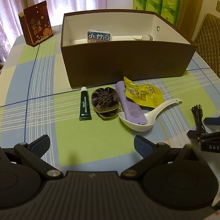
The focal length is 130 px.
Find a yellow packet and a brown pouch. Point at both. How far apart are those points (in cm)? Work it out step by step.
Yellow packet: at (143, 94), depth ≈ 26.8 cm
Brown pouch: at (105, 102), depth ≈ 24.6 cm
Offset in the image plane ≈ 8.8 cm
Depth offset = 26.8 - 24.6 = 2.2 cm
Straight-line distance = √(offset in the image plane² + depth offset²) = √(8.8² + 2.2²) = 9.1 cm
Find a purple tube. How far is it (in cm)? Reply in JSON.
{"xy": [131, 105], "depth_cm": 25.0}
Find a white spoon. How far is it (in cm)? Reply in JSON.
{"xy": [152, 117], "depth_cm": 23.7}
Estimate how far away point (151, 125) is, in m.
0.210
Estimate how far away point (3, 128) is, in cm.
25.8
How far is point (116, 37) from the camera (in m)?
0.443
